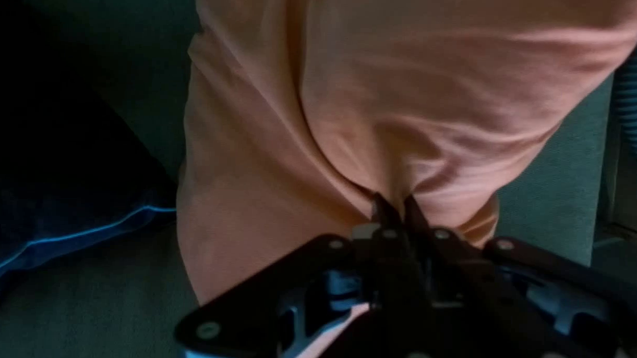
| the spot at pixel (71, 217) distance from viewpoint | 33 centimetres |
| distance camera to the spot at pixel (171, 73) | 57 centimetres |
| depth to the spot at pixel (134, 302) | 37 centimetres |
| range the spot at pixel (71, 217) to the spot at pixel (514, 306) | 36 centimetres |
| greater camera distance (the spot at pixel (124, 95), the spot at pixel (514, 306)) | the spot at pixel (124, 95) |
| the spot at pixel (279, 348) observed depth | 9 centimetres |
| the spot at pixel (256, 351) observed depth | 9 centimetres |
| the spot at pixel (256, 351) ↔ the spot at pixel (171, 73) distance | 56 centimetres |
